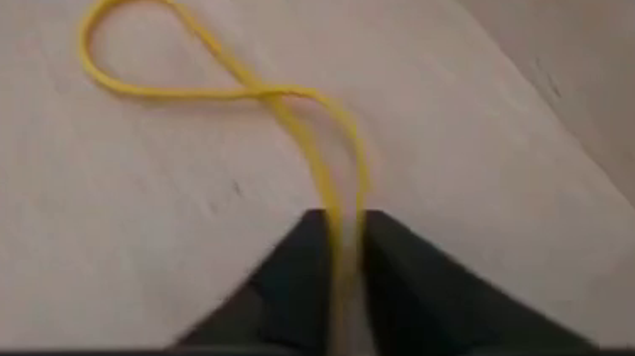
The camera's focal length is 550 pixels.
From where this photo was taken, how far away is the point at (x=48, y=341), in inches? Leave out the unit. 3.8
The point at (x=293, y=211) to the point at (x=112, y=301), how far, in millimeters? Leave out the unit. 36
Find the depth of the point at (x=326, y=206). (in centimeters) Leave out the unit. 9.9
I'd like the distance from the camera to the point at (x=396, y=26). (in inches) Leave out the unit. 4.3
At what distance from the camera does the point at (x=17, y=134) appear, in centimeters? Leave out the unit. 10.7
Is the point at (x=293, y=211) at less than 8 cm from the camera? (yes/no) No.
